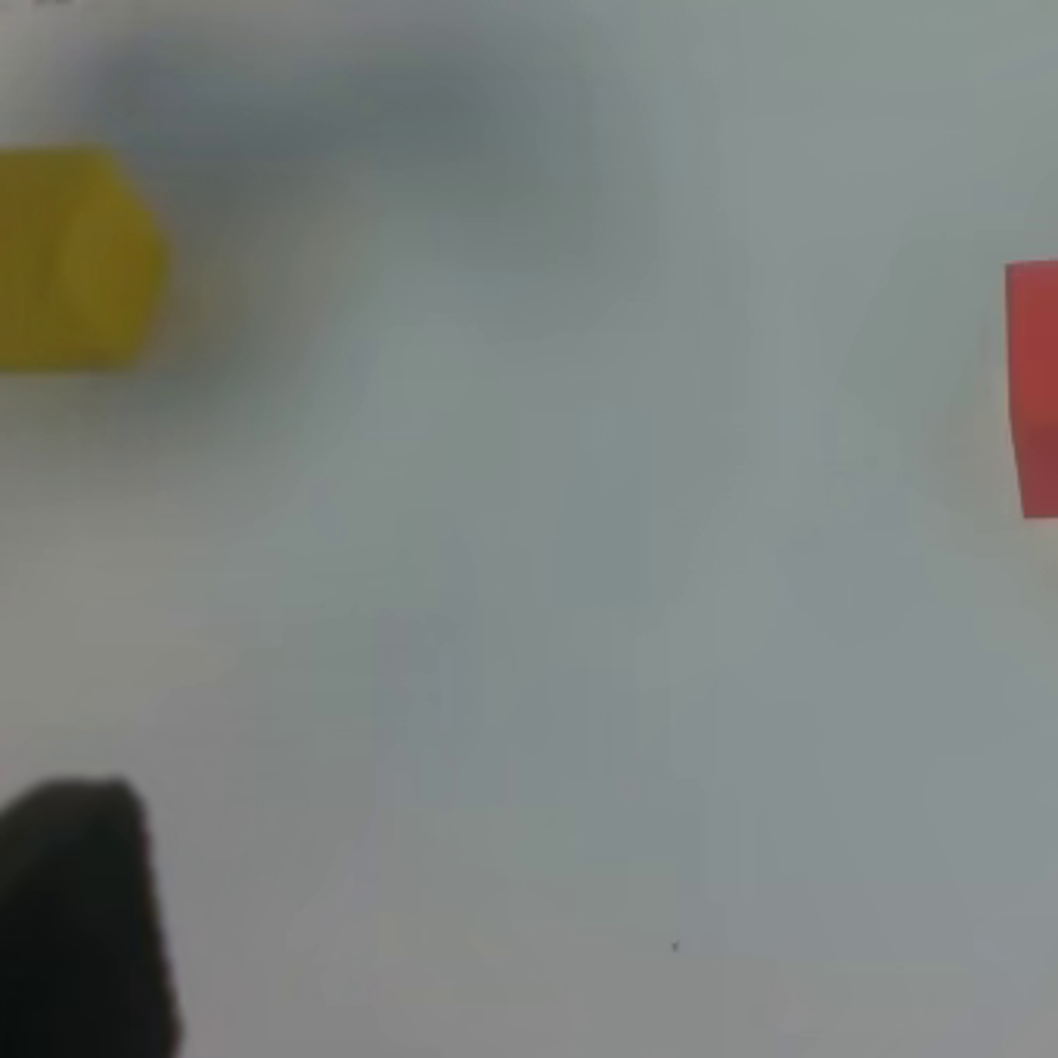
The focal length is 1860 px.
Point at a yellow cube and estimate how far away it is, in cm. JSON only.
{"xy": [41, 259], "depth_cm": 39.6}
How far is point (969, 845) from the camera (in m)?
0.327
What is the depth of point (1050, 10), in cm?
45.5
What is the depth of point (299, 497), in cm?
38.9
